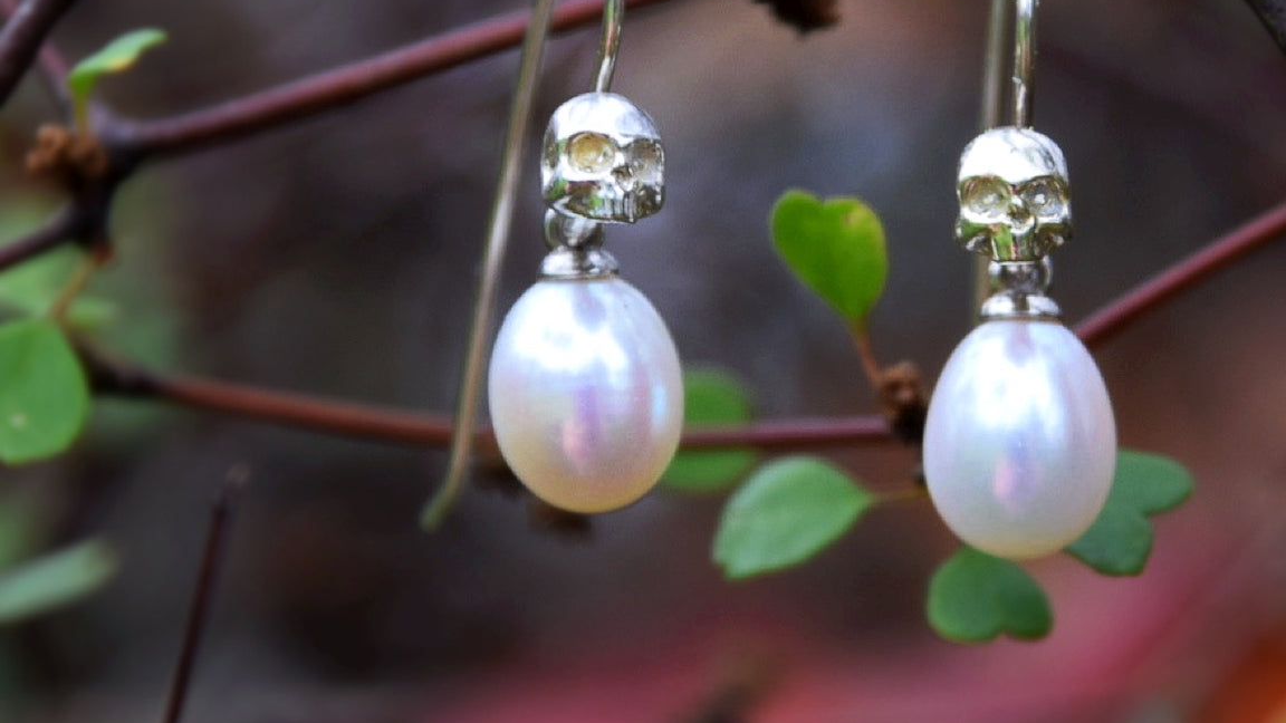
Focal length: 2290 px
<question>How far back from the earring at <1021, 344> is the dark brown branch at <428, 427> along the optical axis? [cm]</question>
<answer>3 centimetres.</answer>
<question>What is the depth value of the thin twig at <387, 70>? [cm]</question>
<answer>11 centimetres.</answer>
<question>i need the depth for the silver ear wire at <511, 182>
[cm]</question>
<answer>11 centimetres.</answer>
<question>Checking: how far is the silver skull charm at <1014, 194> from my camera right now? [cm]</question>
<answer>9 centimetres.</answer>
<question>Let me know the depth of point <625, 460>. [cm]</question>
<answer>9 centimetres.</answer>
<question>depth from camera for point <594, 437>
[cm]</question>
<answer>9 centimetres.</answer>
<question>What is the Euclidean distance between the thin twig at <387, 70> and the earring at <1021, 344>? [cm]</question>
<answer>4 centimetres.</answer>
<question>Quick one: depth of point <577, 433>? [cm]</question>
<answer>9 centimetres.</answer>
